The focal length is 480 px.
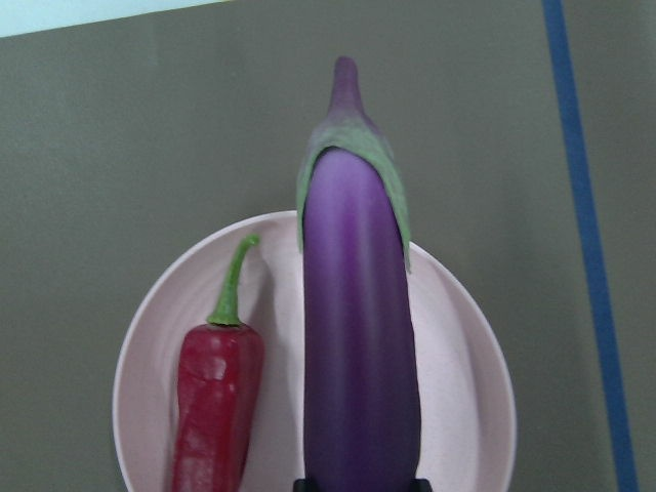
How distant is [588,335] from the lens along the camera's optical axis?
0.251 metres

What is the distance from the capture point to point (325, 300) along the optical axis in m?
0.140

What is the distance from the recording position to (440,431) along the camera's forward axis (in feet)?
0.825

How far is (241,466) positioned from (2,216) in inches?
8.00

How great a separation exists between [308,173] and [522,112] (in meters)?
0.167

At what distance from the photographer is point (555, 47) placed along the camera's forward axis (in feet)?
0.876

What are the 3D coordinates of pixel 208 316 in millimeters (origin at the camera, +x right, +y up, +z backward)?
(-65, -37, -261)

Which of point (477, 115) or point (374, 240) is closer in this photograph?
point (374, 240)

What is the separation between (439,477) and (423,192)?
15.2 centimetres

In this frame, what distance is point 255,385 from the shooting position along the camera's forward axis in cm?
25.4

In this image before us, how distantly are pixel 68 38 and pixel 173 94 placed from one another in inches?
3.11

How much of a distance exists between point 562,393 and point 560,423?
0.016 m

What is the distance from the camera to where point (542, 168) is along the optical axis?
0.261 meters

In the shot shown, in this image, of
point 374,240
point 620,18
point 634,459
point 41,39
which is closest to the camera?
point 374,240

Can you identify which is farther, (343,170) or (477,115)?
(477,115)

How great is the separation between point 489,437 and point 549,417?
0.110 feet

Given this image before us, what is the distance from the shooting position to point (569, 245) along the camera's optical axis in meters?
0.256

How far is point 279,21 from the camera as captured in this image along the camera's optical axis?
0.281 m

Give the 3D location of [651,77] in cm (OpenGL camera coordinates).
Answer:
(17.8, 9.4, -26.0)

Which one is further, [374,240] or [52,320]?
[52,320]

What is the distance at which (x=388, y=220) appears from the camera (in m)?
0.149

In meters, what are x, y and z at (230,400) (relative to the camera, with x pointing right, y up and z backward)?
(-0.049, -0.076, -0.238)

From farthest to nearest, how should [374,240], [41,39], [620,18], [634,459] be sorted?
[41,39] > [620,18] > [634,459] > [374,240]
